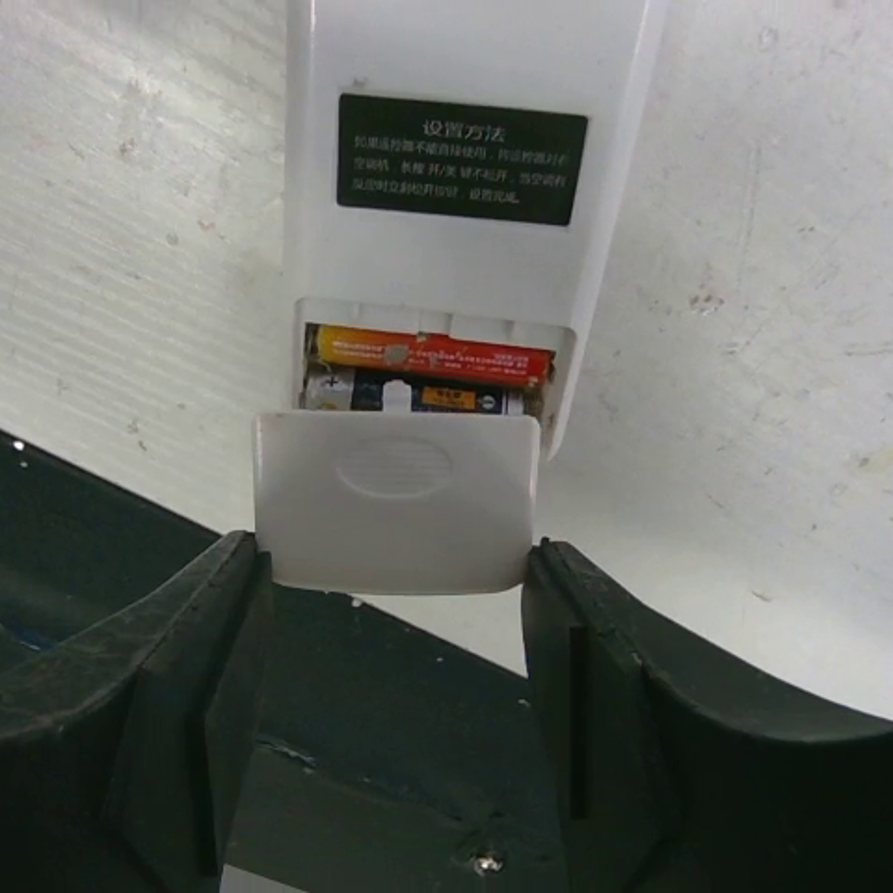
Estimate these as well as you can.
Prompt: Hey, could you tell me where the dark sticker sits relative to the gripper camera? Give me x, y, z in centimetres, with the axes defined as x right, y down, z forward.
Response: 0.6, -4.4, 12.3

